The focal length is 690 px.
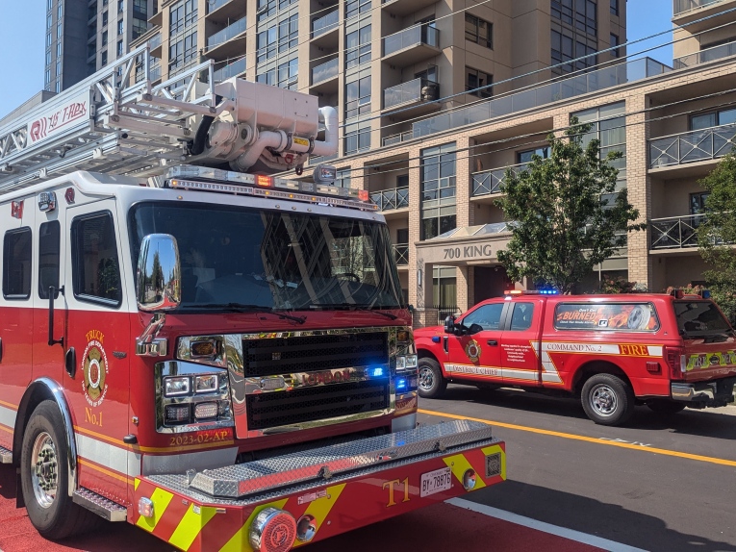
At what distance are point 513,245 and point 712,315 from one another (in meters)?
9.25

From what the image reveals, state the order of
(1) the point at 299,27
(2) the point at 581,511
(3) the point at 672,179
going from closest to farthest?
(2) the point at 581,511 → (3) the point at 672,179 → (1) the point at 299,27

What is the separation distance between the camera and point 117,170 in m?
6.33

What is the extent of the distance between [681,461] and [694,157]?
18.4m

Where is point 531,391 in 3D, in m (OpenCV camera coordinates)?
(2.79, 1.98, 11.76)

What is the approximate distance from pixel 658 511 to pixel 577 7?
36913 millimetres

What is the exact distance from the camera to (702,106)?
79.6 feet

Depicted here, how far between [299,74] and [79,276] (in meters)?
36.1

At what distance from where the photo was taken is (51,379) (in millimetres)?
5052

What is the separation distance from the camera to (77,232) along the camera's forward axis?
16.0 ft

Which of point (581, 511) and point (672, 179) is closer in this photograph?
point (581, 511)

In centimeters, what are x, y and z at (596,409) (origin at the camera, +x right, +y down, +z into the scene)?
(333, 195, 1004)

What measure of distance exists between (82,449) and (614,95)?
2478 cm

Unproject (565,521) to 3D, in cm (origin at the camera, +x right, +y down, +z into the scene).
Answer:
(159, 198, 555)

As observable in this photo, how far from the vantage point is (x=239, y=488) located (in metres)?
3.56

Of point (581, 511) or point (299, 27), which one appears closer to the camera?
point (581, 511)

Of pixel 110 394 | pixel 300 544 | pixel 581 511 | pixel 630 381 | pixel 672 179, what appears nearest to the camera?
pixel 300 544

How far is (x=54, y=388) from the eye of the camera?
4961mm

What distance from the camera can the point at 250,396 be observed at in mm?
4246

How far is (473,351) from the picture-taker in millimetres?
11747

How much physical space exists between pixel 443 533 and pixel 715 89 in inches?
929

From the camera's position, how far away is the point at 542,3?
34910 mm

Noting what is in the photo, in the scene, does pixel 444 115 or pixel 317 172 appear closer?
pixel 317 172
